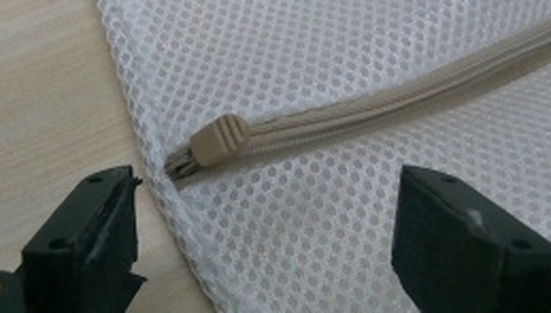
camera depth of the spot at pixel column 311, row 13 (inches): 6.9
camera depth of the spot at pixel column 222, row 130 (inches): 5.4
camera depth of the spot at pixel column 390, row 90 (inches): 6.5
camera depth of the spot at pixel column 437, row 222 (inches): 3.4
